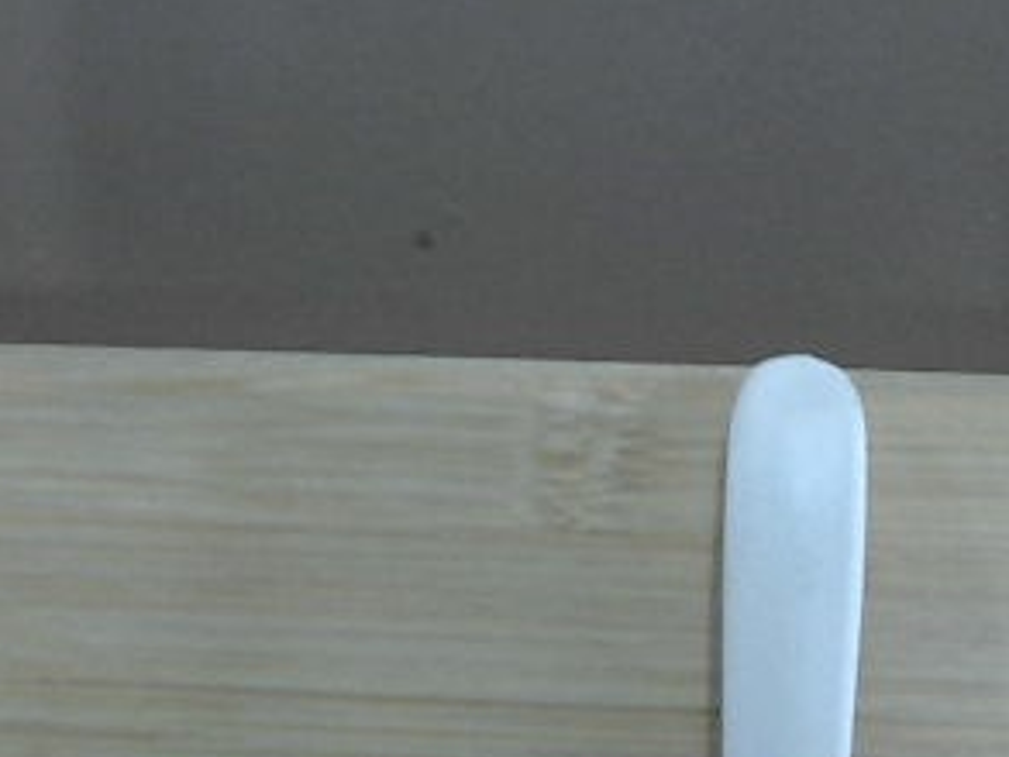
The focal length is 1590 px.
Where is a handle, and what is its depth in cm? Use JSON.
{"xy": [797, 476], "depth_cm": 19.3}
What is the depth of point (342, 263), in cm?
22.2
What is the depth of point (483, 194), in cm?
22.1
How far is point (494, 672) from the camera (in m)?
0.203
